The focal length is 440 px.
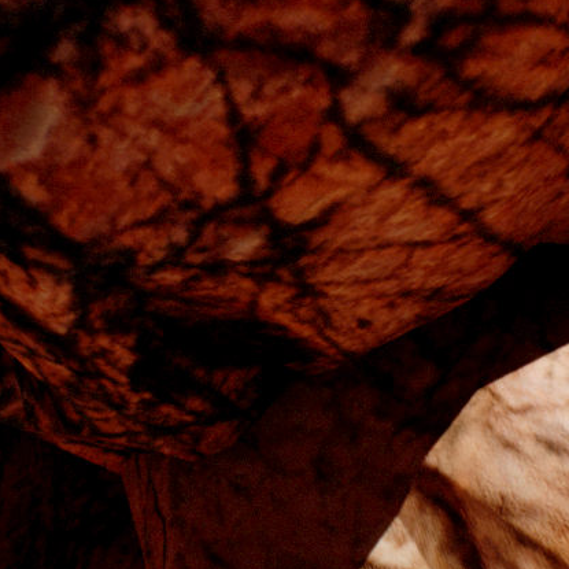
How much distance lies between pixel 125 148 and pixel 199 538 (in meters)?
4.53

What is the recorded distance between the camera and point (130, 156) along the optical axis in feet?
9.65

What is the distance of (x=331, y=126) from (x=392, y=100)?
42cm

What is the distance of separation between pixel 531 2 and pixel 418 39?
642 millimetres

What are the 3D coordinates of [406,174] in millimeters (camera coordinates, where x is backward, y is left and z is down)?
(-3113, -868, -802)

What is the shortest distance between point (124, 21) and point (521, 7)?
2391 millimetres

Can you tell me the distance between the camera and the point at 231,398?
513 centimetres

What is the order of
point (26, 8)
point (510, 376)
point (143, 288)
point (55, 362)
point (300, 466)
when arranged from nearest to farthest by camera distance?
point (26, 8) → point (143, 288) → point (510, 376) → point (55, 362) → point (300, 466)

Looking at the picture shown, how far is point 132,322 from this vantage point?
408 cm

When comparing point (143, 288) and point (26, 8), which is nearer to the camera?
point (26, 8)

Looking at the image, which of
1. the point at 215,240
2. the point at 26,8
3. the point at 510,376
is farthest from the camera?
the point at 510,376

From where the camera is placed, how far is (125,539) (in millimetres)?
8152

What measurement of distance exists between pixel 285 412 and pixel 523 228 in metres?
3.16

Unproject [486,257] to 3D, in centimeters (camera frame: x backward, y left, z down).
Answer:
(-403, -179, -28)

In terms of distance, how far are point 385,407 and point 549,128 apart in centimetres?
291

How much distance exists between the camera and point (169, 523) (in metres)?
5.92

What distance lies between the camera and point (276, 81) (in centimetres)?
270

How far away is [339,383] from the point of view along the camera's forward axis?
16.5 ft

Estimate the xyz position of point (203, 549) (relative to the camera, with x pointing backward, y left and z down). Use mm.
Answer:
(-5333, 928, 2897)

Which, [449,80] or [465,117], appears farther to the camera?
[465,117]

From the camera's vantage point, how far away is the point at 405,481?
4.40 metres

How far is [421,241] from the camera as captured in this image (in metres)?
3.70

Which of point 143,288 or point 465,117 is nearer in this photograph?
point 465,117
